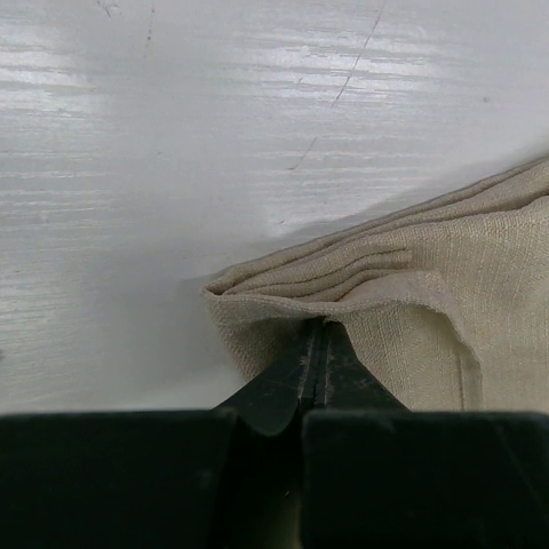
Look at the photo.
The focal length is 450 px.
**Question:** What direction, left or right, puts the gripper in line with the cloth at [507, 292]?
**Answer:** Right.

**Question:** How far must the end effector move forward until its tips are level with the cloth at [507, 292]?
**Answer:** Roughly 0.8 in.

